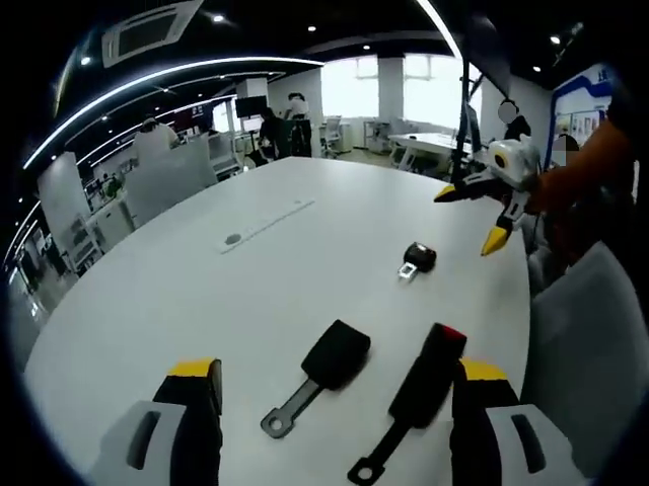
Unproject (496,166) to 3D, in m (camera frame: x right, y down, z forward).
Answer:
(0.252, -0.144, 0.241)

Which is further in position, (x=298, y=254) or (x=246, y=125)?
(x=246, y=125)

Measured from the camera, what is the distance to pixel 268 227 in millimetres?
479

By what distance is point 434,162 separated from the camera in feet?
6.694

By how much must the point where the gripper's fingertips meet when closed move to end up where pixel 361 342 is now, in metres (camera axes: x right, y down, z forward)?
(0.027, 0.036, 0.111)

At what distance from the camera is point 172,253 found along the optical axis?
1.389ft

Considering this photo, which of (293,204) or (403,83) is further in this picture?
(403,83)

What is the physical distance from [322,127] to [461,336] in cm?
455.1

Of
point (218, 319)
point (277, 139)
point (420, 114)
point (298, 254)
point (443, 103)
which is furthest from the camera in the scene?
point (420, 114)

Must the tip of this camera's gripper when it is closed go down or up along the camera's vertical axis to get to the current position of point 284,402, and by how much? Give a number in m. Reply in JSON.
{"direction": "down", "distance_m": 0.099}

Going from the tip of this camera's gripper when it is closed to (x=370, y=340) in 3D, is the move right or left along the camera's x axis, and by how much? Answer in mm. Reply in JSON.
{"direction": "right", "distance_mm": 38}

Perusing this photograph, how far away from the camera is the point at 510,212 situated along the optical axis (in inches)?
9.18

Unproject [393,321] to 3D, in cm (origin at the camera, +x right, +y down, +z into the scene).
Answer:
(8.0, 8.4, 27.3)

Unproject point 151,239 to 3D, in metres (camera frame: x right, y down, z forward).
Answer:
(-0.579, -0.061, 0.494)

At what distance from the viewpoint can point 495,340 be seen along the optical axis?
0.735 feet

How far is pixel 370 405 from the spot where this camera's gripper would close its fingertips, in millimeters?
127

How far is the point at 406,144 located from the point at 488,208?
1799 mm

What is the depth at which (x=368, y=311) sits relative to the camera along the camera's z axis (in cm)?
28.8

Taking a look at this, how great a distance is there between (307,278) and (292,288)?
0.097 ft

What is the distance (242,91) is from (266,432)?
19.637 ft

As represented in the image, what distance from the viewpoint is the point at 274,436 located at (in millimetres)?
159

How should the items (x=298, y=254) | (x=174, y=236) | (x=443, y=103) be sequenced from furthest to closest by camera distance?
1. (x=443, y=103)
2. (x=174, y=236)
3. (x=298, y=254)

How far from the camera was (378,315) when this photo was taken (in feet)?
0.925

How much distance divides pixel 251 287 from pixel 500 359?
393 millimetres

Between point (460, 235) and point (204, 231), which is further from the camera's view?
point (204, 231)

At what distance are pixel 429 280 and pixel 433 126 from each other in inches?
174.35

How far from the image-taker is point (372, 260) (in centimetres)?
37.0
